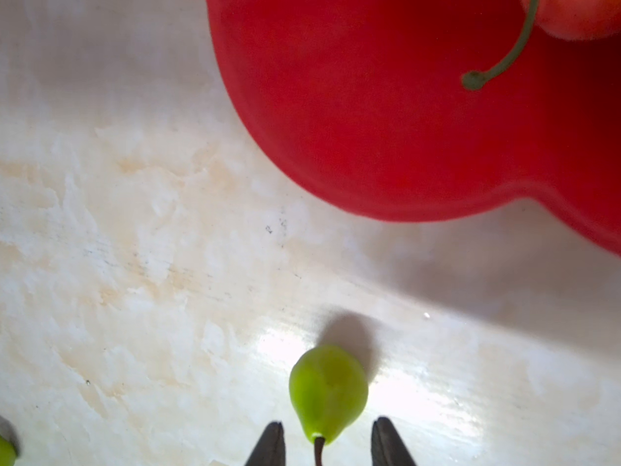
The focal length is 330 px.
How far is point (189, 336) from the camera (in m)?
0.173
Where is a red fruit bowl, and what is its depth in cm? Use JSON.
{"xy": [345, 52], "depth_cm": 9.2}
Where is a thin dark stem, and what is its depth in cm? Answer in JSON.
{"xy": [473, 83], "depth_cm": 7.2}
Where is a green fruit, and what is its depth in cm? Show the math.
Pixel: (328, 380)
Edges: (301, 423), (366, 401)
Size in pixels = sqrt((366 - 301)**2 + (423 - 401)**2) = 69 px
Actual size ~ 2.6 cm
Distance from the camera = focal length * actual size / size in pixels = 330 * 2.6 / 69 = 12.4 cm
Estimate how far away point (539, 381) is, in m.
0.118
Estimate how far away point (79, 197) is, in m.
0.184
